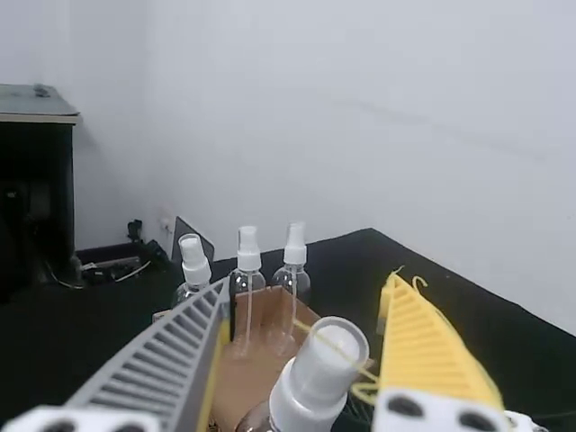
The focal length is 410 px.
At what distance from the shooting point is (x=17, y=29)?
3.720 ft

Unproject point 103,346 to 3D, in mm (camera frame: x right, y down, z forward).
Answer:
(-181, 141, 428)

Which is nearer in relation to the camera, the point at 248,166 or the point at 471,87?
the point at 471,87

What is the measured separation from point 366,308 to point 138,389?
54.6 centimetres

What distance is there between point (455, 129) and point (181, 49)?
780 mm

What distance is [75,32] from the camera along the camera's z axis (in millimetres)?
1190

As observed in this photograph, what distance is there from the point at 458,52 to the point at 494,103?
9.3 centimetres

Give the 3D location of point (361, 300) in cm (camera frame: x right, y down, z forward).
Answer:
(12.7, 13.3, 61.2)

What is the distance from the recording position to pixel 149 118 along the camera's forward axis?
1.31 meters

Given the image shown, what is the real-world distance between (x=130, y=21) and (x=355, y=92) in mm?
831

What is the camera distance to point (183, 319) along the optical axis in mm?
102

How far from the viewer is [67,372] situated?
0.39 metres

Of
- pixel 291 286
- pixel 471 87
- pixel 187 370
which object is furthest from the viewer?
pixel 471 87

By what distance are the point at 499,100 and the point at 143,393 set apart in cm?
63.0

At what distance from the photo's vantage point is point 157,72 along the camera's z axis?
1.22m

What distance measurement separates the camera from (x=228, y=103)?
1.01 m

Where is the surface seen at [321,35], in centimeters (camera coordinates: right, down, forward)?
(8.5, -33.0, 77.1)

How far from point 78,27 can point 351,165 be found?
935mm

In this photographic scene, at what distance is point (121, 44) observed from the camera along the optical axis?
1.24 meters

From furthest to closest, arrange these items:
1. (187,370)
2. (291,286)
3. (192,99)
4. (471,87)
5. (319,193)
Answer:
(192,99) > (319,193) > (471,87) > (291,286) > (187,370)

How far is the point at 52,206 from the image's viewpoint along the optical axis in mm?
1269

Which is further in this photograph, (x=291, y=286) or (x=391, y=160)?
(x=391, y=160)
